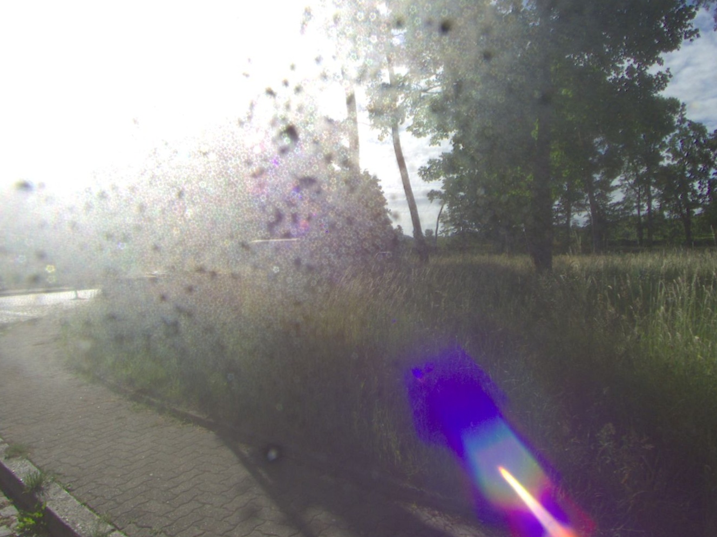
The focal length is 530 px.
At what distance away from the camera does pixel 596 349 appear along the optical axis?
11.2 ft

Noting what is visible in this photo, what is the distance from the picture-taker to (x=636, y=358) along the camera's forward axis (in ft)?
13.9

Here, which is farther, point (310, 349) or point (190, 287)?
point (190, 287)

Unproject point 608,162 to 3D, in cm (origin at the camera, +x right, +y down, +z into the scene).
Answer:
(1933, -794, 4131)

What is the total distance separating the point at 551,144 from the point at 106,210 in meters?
38.2

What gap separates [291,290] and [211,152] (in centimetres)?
1440

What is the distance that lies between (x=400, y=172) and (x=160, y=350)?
92.4 ft

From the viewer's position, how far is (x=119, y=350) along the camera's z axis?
6.50 meters

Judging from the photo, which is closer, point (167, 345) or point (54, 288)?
point (167, 345)

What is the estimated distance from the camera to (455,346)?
450cm

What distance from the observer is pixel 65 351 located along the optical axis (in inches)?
317

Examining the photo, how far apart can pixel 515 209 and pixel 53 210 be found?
4252cm

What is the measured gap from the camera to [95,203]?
43482 mm

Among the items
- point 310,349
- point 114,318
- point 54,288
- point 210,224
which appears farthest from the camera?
point 210,224

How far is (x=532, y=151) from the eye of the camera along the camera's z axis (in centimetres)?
1637

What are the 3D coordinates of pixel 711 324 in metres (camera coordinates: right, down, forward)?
(2.75, 0.42, 4.17)

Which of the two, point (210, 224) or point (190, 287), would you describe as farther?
point (210, 224)

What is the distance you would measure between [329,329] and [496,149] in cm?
1304

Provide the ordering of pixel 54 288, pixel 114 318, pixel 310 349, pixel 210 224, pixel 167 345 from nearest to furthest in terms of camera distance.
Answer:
pixel 310 349
pixel 167 345
pixel 114 318
pixel 54 288
pixel 210 224

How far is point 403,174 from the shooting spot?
32.8 m

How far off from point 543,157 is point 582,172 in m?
1.71

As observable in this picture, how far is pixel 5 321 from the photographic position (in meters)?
13.2

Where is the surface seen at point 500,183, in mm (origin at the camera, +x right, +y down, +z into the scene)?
(4837, -2786, 18081)
